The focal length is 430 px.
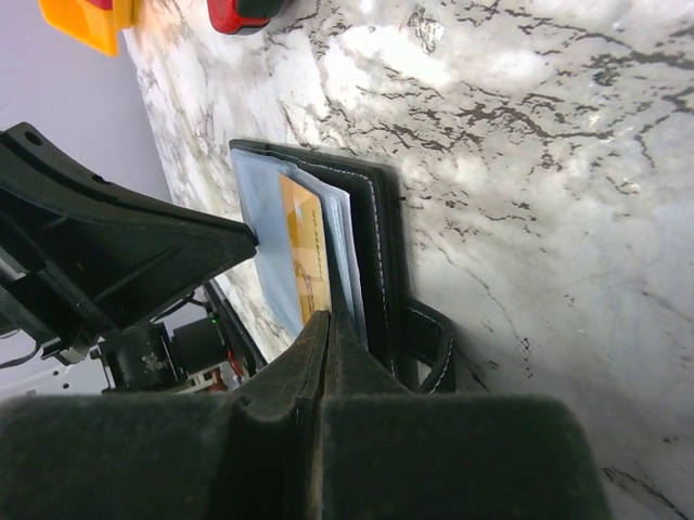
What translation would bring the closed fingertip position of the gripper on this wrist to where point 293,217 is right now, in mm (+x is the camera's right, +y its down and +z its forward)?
(-16, -37, 16)

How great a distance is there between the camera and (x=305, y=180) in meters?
0.152

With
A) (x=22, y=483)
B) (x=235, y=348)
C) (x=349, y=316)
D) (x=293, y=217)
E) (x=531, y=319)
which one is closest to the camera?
(x=22, y=483)

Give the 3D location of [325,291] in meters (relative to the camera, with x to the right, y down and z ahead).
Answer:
(-0.008, 0.010, 0.147)

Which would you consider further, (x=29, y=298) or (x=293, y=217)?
(x=29, y=298)

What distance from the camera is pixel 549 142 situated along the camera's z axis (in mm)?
75

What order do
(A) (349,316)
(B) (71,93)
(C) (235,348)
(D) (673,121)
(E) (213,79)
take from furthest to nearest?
(B) (71,93)
(C) (235,348)
(E) (213,79)
(A) (349,316)
(D) (673,121)

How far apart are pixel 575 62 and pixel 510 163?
0.85 inches

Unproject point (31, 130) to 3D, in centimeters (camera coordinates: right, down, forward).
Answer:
(-15.1, -6.3, 20.0)

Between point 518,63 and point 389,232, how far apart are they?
59 millimetres

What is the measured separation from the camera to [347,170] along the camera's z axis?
5.12 inches

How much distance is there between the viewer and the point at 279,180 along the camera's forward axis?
0.174 metres

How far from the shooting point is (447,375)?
11.4 centimetres

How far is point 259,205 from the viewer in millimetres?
213

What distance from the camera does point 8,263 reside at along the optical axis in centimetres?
17.7

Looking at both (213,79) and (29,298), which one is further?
(213,79)

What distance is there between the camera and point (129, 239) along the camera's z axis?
203 mm

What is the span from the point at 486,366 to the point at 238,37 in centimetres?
17.7

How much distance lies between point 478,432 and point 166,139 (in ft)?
1.811

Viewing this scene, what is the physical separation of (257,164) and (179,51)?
0.564 feet

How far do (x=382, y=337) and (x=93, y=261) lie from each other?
151 mm

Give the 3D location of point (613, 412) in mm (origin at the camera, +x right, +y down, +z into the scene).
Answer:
(51, 29, 82)

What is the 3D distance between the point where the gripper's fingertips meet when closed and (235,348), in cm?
39.3

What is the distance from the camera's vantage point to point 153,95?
0.489 meters

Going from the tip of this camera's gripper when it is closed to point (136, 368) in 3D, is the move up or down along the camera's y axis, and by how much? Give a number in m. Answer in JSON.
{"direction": "down", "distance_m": 0.099}

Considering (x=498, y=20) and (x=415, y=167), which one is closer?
(x=498, y=20)

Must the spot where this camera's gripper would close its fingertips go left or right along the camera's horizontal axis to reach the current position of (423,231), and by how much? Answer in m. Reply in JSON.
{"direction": "right", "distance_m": 0.026}
